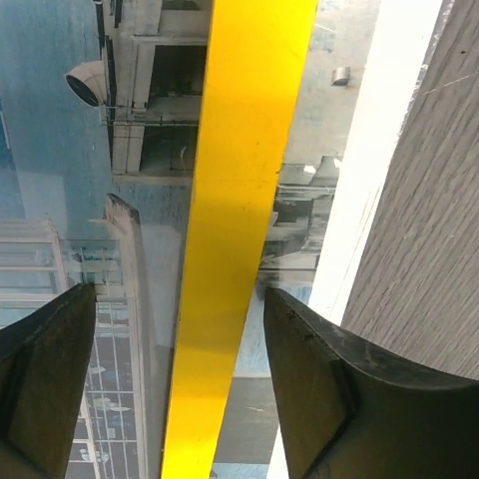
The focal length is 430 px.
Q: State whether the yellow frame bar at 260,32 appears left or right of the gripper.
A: The answer is right.
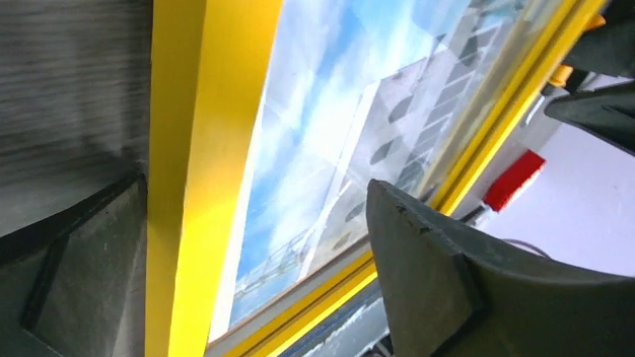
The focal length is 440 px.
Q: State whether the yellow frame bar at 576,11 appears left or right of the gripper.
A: The answer is right.
